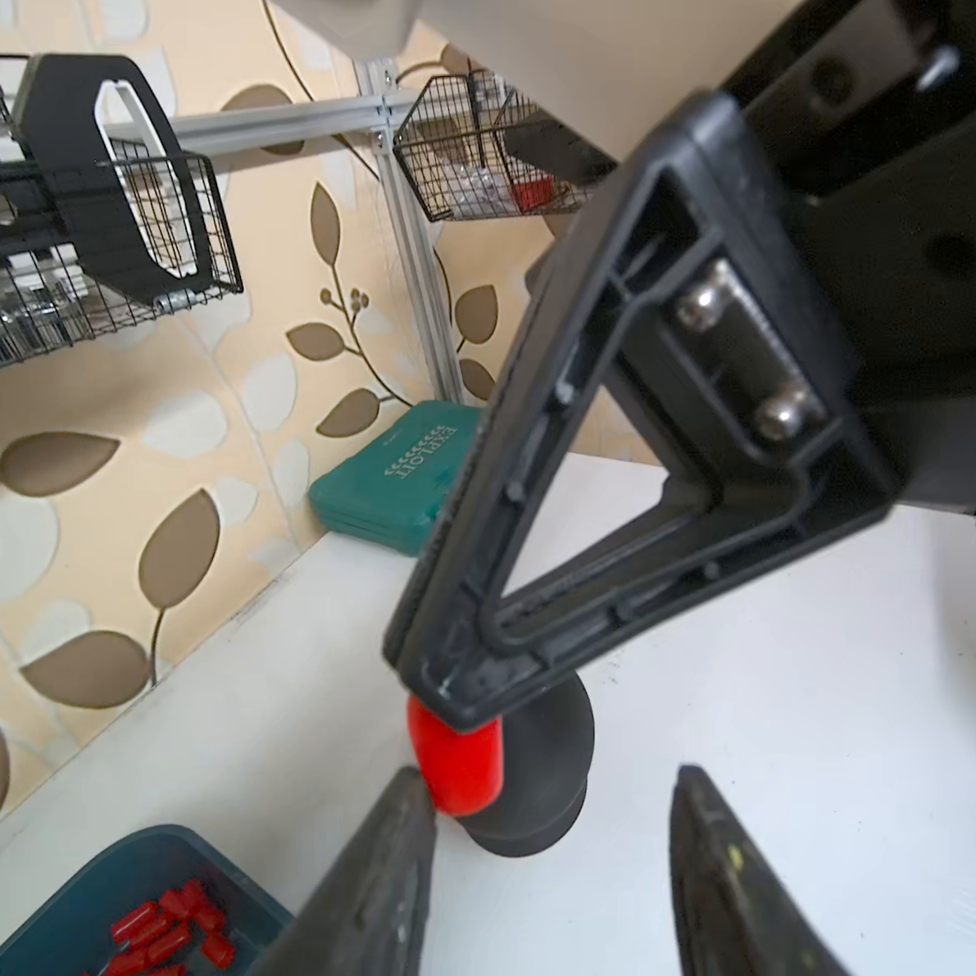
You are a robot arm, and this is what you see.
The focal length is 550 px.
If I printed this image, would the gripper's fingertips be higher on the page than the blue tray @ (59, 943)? Yes.
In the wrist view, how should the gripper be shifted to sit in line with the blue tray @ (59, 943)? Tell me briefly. Go 0.289 m to the left and 0.281 m down.
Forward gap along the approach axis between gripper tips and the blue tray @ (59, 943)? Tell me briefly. About 0.109 m, forward only.
